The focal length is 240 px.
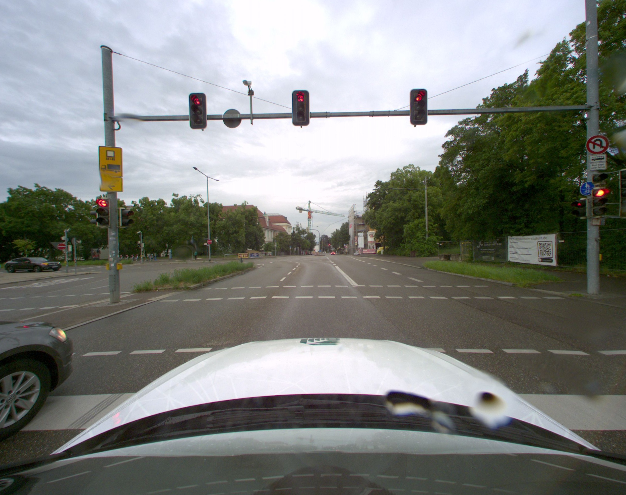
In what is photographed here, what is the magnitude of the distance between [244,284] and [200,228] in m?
44.6

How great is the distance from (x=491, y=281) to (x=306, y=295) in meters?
8.57

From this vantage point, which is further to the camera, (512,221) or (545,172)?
(512,221)

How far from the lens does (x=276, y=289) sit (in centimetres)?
911

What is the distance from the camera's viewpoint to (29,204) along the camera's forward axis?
134 ft

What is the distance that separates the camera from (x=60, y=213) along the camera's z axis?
44566 mm

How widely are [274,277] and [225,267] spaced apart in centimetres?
341

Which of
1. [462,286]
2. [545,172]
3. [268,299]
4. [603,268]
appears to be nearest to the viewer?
[268,299]

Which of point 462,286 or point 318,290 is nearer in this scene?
point 318,290

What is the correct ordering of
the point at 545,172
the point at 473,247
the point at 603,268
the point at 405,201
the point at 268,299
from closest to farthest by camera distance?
the point at 268,299, the point at 603,268, the point at 545,172, the point at 473,247, the point at 405,201

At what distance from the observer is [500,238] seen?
17349 millimetres

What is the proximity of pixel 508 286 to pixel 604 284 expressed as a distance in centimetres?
295

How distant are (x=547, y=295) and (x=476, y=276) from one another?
14.9 feet

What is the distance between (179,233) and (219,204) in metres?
11.5

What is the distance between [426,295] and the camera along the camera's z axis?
7722mm

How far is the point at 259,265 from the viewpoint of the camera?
75.1ft

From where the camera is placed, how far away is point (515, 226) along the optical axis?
51.3ft

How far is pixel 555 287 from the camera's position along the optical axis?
851cm

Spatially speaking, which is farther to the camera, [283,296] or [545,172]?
[545,172]

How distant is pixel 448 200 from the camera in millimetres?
18784

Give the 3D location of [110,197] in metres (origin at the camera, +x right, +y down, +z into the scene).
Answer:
(-48.58, -11.76, 59.00)

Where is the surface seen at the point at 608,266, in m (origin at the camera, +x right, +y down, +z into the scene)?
(13.92, 0.88, 11.24)

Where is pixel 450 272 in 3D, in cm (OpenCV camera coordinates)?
(802, 145, 1404)
